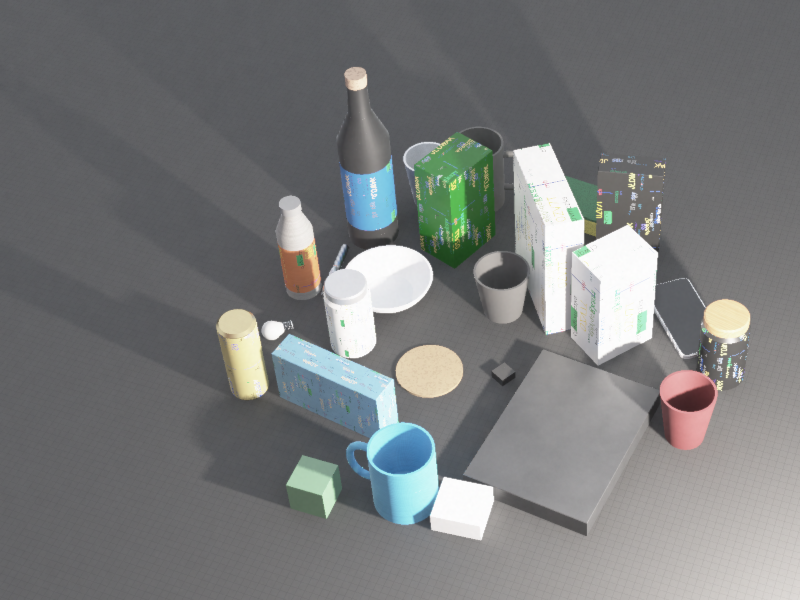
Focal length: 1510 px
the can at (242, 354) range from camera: 6.5 feet.
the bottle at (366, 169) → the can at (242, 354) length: 1.1 feet.
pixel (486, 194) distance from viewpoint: 7.2 feet.
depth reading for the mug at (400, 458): 6.4 feet.
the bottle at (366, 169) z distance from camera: 7.0 feet.
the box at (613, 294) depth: 6.5 feet.
